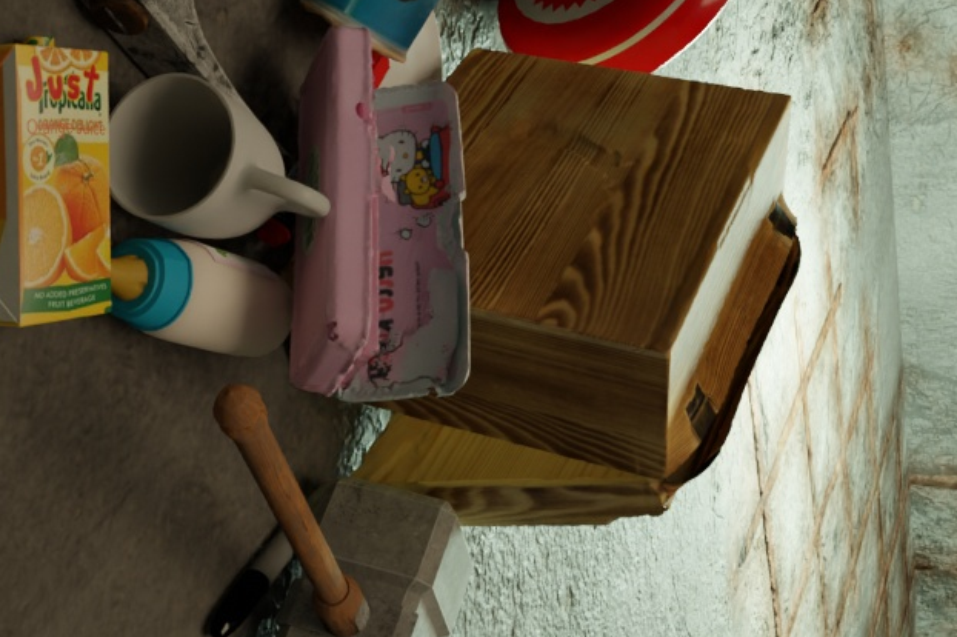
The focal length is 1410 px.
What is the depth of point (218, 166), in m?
0.655
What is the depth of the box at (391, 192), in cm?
75.3
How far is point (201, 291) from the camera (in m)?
0.672
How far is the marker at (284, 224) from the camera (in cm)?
82.8
